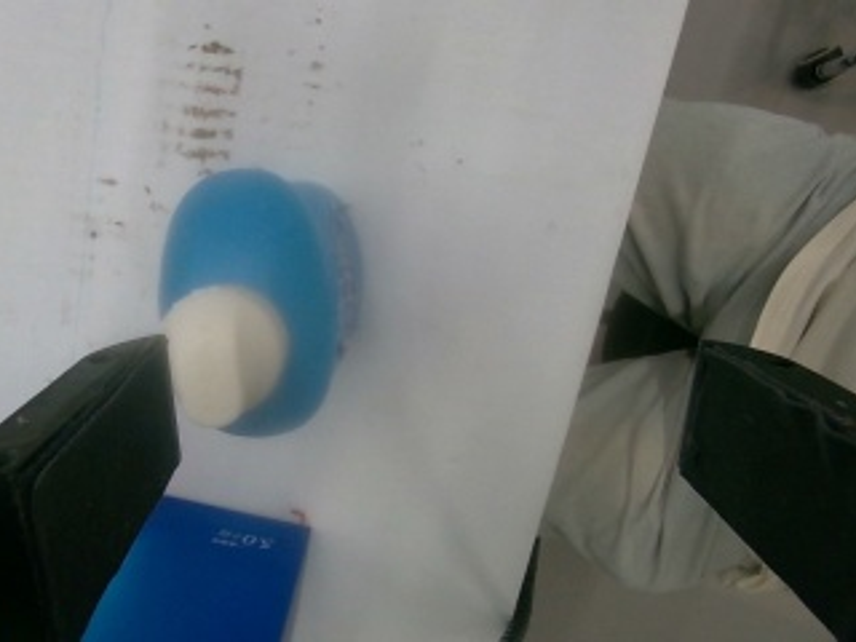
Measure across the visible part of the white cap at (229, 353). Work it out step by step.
True size ≈ 3.3 cm
Endpoints: (220, 288), (238, 415)
Size in the image = √((238 − 220)² + (415 − 288)²) = 128 px
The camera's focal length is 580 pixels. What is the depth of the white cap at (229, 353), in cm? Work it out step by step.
Distance = focal length × true size / size in the image = 580 × 3.3 / 128 = 15.0 cm
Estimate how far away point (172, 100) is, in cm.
31.5
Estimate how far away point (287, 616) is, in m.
0.282
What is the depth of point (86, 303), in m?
0.338
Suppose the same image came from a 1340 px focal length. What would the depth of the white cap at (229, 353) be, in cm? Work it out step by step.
Distance = focal length × true size / size in the image = 1340 × 3.3 / 128 = 34.5 cm
